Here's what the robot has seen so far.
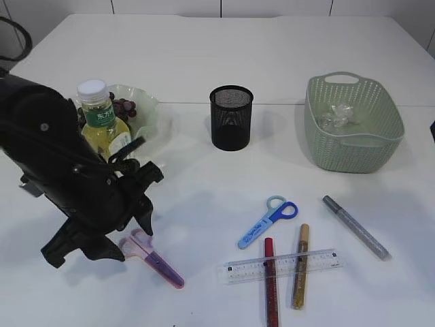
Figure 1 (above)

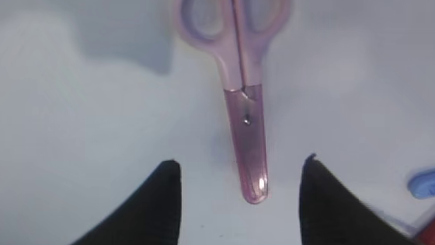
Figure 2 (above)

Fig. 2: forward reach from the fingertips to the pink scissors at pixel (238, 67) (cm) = 6.8
